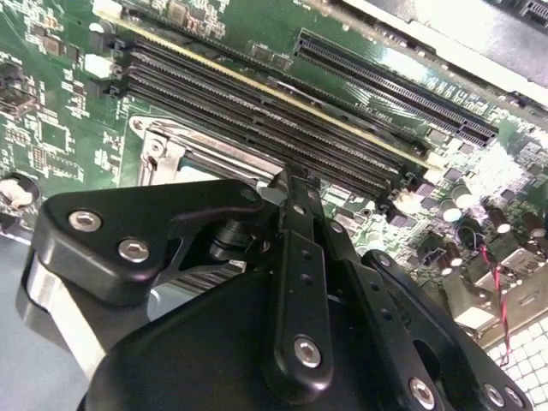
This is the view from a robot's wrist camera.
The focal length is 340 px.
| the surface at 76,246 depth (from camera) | 0.065 metres |
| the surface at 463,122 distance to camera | 0.135 metres |
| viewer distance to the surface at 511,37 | 0.067 metres |
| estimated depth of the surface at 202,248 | 0.106 metres |
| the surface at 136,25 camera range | 0.122 metres |
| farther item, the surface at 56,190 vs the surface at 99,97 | The surface at 56,190 |
